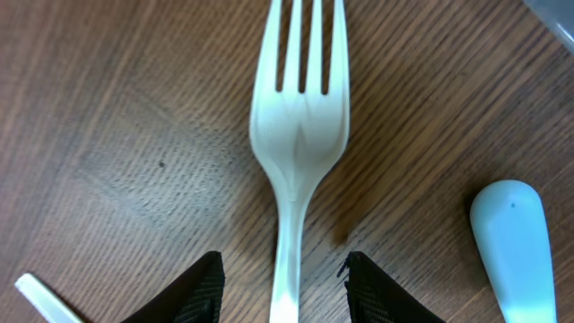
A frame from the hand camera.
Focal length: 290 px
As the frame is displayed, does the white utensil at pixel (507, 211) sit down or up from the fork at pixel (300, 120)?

down

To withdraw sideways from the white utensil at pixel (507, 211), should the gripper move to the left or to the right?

left

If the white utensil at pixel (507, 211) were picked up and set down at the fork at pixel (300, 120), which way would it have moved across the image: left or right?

left

